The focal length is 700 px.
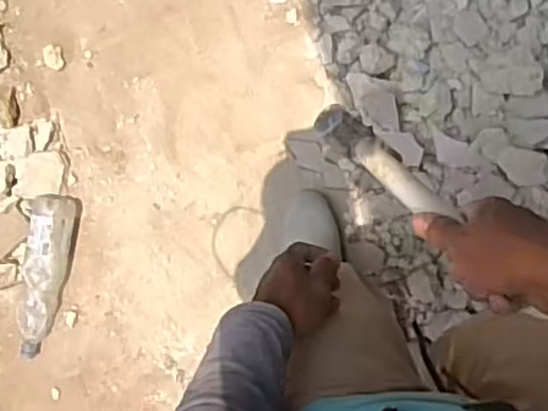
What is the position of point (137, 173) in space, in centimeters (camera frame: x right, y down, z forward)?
(-29.8, -7.0, 149.9)

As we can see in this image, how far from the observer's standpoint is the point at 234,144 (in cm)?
149.5

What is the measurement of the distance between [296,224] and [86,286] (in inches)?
19.12

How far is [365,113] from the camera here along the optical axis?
1.409 m

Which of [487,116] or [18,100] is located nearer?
[487,116]

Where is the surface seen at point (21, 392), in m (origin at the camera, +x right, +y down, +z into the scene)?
(-0.565, 0.417, 1.505)

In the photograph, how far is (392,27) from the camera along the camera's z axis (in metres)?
1.412

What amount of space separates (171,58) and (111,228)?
1.282ft

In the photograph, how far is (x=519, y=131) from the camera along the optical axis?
4.216 feet

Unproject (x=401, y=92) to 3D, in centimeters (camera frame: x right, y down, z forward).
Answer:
(24.0, -21.7, 139.5)

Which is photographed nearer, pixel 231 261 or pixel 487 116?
pixel 487 116

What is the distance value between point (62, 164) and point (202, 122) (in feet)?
1.067

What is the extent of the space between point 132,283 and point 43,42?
1.880 ft

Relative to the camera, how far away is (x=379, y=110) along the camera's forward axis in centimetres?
138.7

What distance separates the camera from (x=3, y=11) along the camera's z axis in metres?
1.524

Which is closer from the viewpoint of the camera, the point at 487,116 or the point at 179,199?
the point at 487,116

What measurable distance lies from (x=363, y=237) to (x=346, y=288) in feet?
2.138

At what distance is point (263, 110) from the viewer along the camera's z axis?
58.40 inches

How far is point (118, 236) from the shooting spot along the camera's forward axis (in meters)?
1.505

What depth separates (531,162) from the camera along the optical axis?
128.7 centimetres

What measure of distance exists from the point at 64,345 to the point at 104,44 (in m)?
0.677
